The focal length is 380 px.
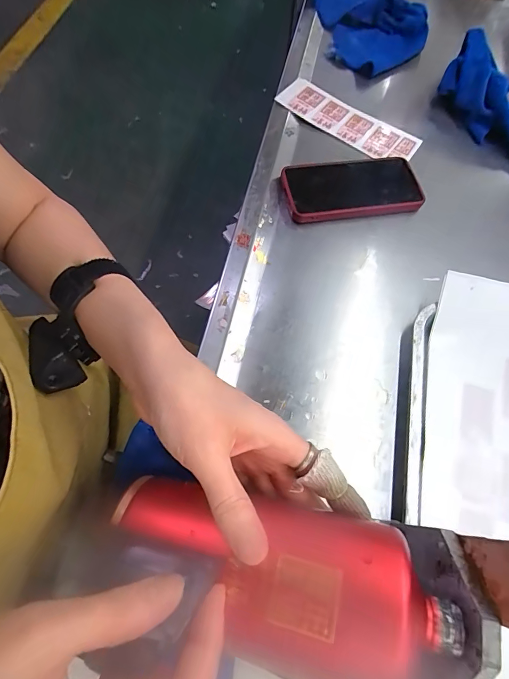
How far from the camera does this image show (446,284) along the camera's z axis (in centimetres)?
39.6

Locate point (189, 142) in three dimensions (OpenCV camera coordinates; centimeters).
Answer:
(-28.2, -85.3, 162.9)

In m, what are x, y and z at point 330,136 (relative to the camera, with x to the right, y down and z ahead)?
(0.104, -0.279, 0.522)

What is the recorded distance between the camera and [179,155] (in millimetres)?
1614

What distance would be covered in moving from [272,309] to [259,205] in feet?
0.461

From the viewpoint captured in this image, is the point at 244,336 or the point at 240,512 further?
the point at 244,336

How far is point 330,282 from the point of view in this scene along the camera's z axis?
1.400 feet

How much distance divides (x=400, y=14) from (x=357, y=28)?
0.220 feet

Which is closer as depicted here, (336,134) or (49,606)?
(49,606)

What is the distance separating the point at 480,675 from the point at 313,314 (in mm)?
295

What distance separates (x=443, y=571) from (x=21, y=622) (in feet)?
0.742

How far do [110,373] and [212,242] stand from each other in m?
0.965

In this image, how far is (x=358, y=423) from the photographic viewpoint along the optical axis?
1.189 ft

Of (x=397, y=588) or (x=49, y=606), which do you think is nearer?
(x=49, y=606)

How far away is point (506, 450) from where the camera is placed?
0.362 metres

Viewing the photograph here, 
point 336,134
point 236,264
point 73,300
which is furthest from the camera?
point 336,134

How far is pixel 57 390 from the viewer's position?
279mm

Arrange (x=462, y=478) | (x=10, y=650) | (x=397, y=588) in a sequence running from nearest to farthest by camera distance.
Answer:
(x=10, y=650) → (x=397, y=588) → (x=462, y=478)

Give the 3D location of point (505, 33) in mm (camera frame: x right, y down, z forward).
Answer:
(525, -640, 806)

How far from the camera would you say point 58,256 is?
0.310 m

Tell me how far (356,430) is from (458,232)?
0.397 meters

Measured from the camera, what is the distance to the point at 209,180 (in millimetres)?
1639

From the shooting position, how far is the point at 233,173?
5.322 ft
